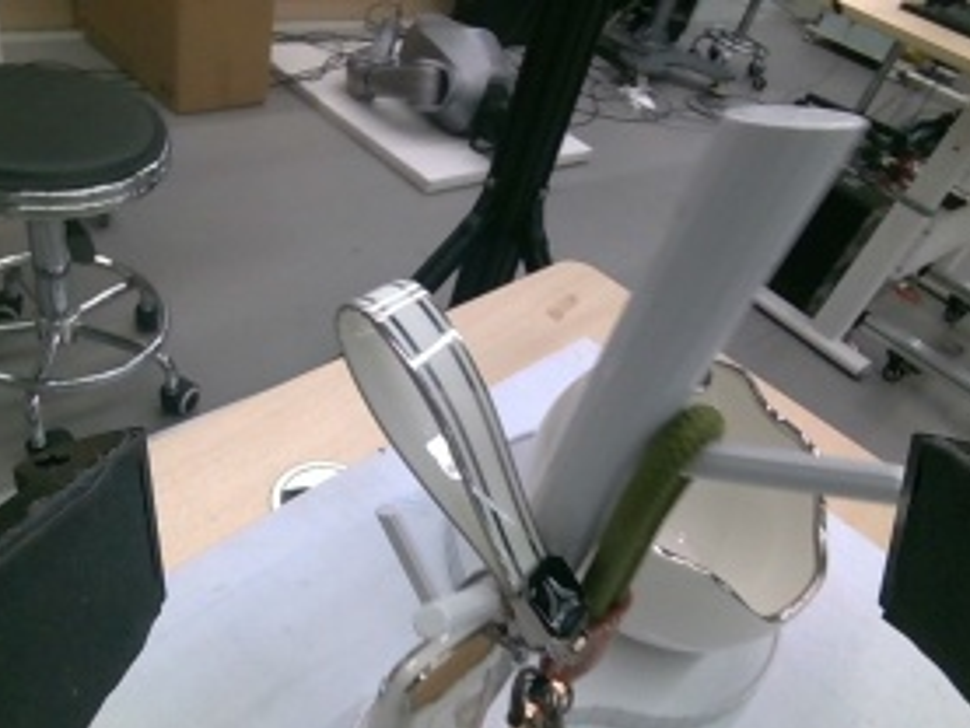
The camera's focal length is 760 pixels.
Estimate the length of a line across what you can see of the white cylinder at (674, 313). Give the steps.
True size: about 1.8 cm
Edge pixels: (639, 291), (721, 344)
Apparent size = sqrt((721 - 639)^2 + (344 - 291)^2) = 98 px
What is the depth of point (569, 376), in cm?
50.2
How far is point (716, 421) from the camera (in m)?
0.150
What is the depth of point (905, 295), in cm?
236.4
